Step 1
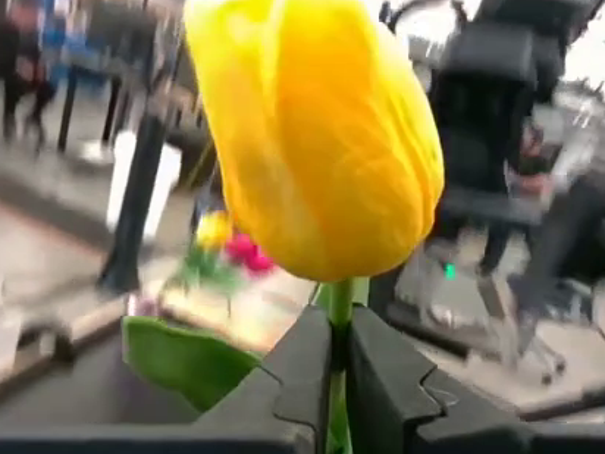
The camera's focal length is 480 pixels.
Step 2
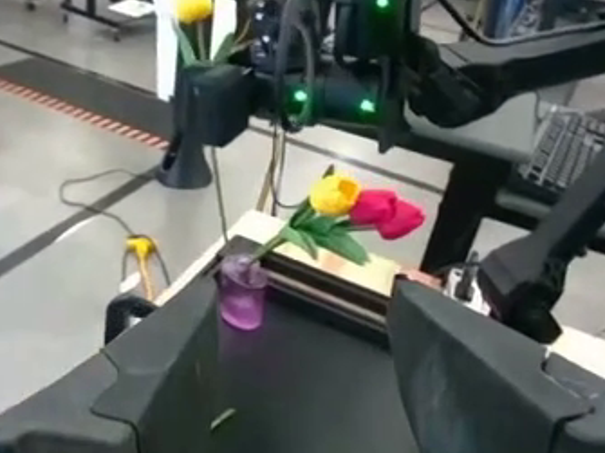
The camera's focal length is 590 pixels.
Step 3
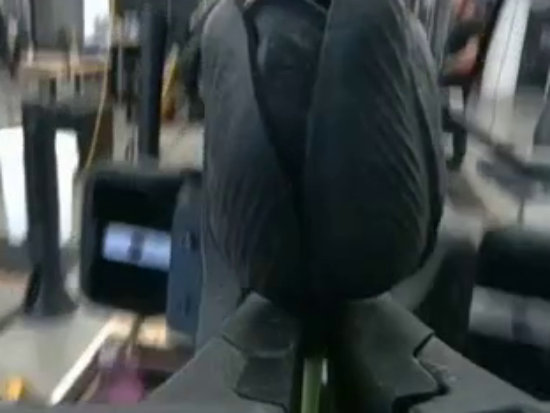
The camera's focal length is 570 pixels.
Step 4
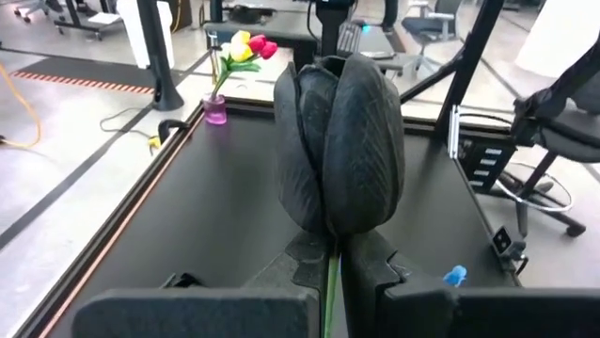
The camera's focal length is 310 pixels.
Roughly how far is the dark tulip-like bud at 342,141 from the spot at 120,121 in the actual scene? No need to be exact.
2.7m
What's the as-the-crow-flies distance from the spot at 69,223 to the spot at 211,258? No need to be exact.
1.5m
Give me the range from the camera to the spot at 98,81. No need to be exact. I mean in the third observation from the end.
3.4m
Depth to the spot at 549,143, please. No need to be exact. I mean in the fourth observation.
1.5m
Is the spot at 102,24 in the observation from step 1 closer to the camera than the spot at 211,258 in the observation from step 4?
No
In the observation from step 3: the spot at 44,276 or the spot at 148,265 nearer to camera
The spot at 148,265
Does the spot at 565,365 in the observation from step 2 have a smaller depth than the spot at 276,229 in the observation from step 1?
Yes
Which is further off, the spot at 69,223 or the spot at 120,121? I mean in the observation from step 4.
The spot at 120,121
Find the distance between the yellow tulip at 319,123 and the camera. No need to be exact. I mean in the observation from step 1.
0.1m
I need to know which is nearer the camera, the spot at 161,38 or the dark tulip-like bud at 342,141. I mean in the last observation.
The dark tulip-like bud at 342,141
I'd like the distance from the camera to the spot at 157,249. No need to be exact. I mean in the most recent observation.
0.5m
